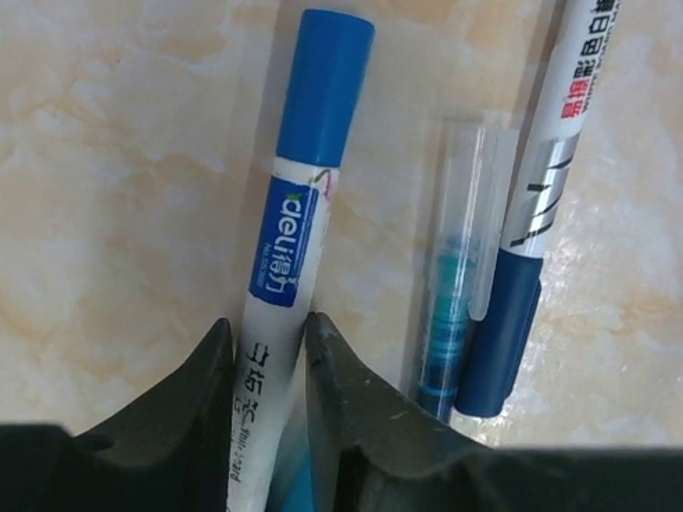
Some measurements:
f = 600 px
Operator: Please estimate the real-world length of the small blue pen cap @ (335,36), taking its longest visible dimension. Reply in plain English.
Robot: It's about 3.1cm long.
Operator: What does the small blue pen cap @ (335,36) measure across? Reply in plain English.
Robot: About 1.5cm.
